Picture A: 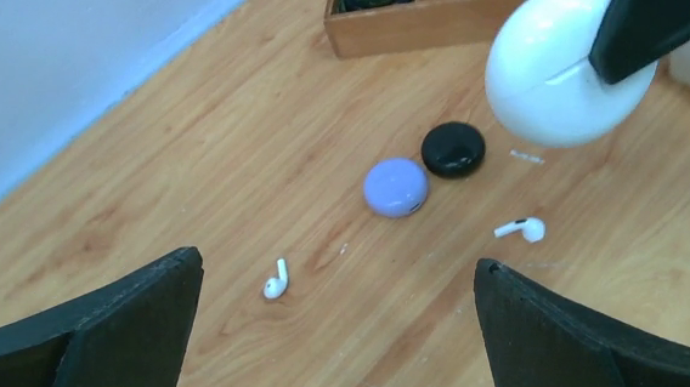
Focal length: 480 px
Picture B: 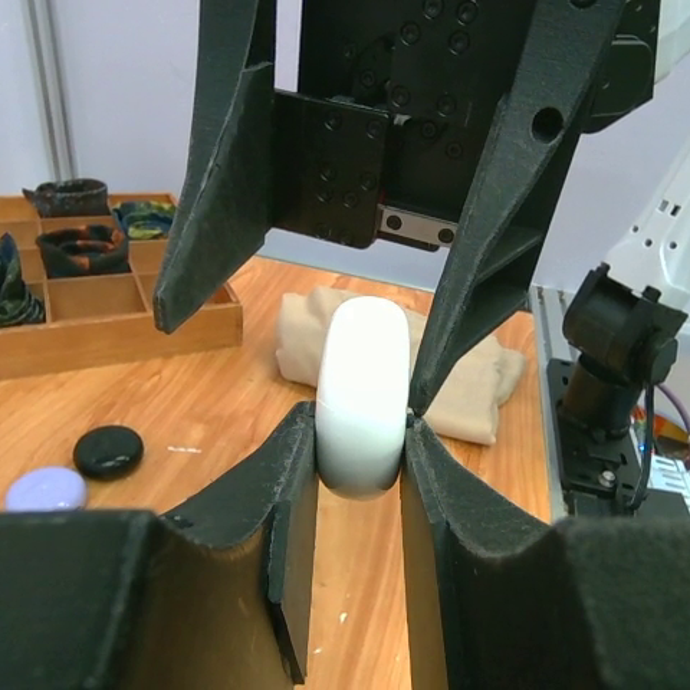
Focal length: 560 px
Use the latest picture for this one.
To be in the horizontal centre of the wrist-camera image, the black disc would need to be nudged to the right.
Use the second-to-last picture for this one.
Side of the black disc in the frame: right.
